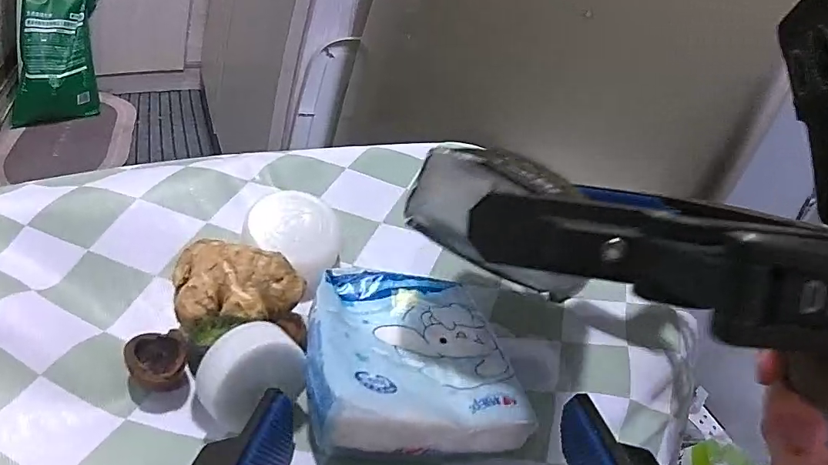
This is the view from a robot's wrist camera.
Q1. Sliding the light blue tissue pack away from the white lid? Push it left or right, as the camera sees it?
A1. right

Q2. If things can only be pushed leftward in the camera's view, which of the green sack or the white lid should be pushed to widen the gap between them?
A2. the green sack

Q3. With x counting up from the image's left edge, would assigning the white cup's x to the green sack by mistake give an x that is too small or too large?
A3. too large

Q4. If this photo were rotated a quarter turn counterclockwise, would the light blue tissue pack end up below or above the ginger root?
A4. above

Q5. Which vertical rule-of-thirds line is the walnut shell farther from: right or left?
A5. right

Q6. Would shoving the ginger root leftward bring it closer to the middle of the picture?
A6. no

